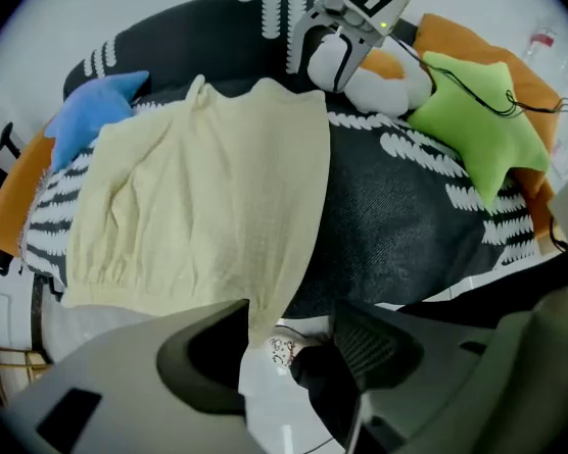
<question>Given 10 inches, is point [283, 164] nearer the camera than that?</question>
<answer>Yes.</answer>
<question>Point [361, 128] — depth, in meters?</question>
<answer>It's about 0.209 meters away.</answer>
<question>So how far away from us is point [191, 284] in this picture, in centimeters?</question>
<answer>It's about 14.5 centimeters away.</answer>
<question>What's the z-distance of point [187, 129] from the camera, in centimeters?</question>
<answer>20.5 centimeters.</answer>
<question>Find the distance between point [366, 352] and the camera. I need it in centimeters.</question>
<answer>Close to 5.4 centimeters.</answer>
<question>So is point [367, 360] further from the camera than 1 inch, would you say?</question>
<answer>Yes.</answer>
